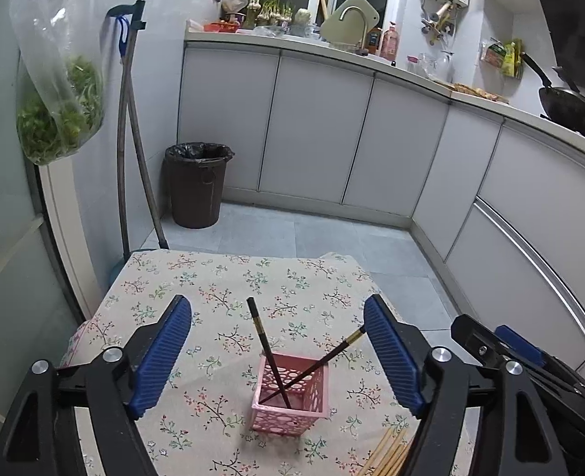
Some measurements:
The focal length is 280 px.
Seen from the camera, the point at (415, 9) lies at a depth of 117.0 centimeters.
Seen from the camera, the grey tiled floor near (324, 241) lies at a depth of 120.8 centimeters.
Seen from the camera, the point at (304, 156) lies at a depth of 119.5 centimeters.
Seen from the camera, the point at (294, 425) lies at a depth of 27.0 centimeters.
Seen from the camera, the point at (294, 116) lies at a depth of 108.8 centimeters.
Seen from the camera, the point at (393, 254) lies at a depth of 121.7 centimeters.
